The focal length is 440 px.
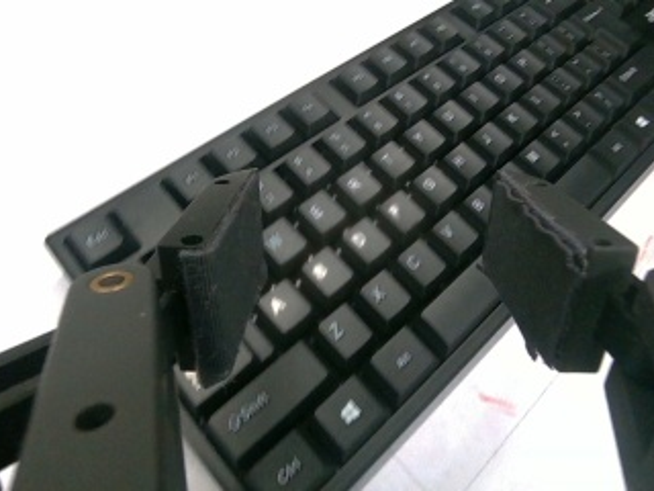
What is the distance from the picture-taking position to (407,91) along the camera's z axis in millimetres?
195

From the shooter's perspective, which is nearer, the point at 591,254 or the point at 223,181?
the point at 591,254

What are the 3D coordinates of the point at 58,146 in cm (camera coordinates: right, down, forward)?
(-11.4, -4.2, 19.1)

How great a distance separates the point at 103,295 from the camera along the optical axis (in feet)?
0.241

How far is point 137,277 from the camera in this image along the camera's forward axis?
0.254 ft

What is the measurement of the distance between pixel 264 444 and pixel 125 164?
5.04 inches

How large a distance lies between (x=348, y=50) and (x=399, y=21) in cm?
4.1

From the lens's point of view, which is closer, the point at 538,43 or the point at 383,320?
the point at 383,320

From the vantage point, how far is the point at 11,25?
0.222m

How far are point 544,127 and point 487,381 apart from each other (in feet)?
0.390

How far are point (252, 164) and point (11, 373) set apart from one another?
0.116 meters

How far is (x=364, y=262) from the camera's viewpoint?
156mm

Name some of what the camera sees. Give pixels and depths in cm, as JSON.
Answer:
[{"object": "letter keys", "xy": [362, 240], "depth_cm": 16.0}]

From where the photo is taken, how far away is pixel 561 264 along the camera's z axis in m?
0.081

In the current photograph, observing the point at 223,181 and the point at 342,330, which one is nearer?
the point at 223,181

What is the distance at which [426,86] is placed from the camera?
197 mm

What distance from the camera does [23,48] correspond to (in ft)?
0.707

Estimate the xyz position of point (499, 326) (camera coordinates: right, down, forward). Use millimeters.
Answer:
(62, 29, 156)
